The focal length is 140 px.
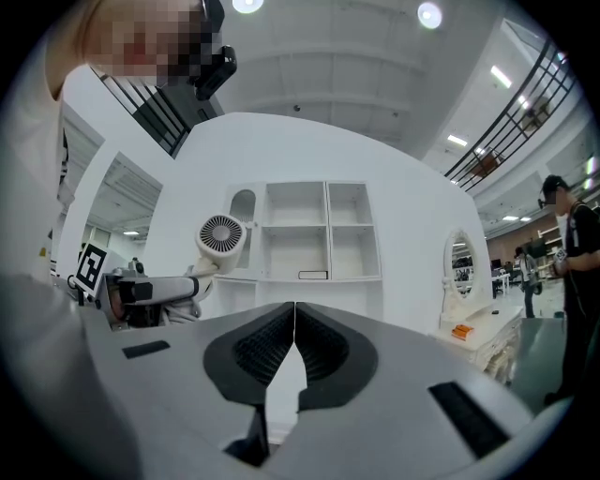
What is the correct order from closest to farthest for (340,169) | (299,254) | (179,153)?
(299,254) → (340,169) → (179,153)

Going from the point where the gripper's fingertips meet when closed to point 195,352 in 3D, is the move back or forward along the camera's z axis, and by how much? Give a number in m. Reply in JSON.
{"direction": "back", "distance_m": 0.069}

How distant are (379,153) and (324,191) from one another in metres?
1.008

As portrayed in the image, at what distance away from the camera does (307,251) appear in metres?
1.027

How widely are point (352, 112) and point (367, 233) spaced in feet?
15.198

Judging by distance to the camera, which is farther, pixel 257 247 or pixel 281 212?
pixel 281 212

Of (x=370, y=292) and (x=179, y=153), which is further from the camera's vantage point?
(x=179, y=153)

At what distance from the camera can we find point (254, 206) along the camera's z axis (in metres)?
0.887

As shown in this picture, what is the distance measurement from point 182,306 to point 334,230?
0.849m

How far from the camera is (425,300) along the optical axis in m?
0.845

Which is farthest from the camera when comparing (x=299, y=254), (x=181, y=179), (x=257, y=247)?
(x=181, y=179)

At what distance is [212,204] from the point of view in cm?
118.8

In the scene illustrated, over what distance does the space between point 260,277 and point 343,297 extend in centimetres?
59.3

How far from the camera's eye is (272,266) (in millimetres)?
1016

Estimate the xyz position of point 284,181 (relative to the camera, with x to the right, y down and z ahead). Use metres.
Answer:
(-0.100, -0.374, 0.918)

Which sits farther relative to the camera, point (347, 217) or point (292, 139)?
point (292, 139)

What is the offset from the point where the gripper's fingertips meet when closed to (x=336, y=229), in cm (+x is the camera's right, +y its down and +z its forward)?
(23.8, -9.9, 76.1)

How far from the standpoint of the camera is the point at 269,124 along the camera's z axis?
4.985 feet

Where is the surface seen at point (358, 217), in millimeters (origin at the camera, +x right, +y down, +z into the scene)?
(460, -152, 1043)

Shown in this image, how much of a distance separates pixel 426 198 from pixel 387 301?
107.1 cm

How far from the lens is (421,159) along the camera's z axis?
2.952 meters

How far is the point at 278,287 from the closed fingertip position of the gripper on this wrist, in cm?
96.0

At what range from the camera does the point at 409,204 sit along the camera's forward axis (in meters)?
1.084

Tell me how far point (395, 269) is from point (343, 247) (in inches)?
17.32

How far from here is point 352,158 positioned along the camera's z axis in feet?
4.130

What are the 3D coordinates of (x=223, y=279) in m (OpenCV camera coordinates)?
(-0.455, 0.260, 0.772)

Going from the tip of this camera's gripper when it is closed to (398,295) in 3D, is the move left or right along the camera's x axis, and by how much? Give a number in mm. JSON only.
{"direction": "right", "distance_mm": 750}
